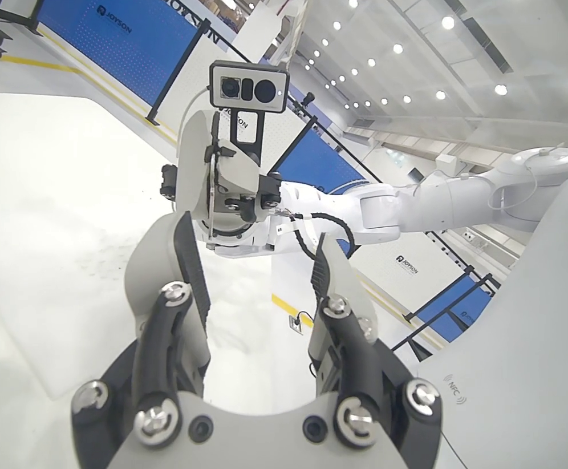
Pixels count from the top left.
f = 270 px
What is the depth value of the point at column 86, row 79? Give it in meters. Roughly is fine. 2.62
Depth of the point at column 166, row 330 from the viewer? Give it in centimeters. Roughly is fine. 8
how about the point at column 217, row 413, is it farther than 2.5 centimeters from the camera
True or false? True.
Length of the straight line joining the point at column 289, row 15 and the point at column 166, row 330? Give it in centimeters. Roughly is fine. 677
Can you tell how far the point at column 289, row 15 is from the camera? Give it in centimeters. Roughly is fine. 529
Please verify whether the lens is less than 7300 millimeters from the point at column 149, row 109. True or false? True.
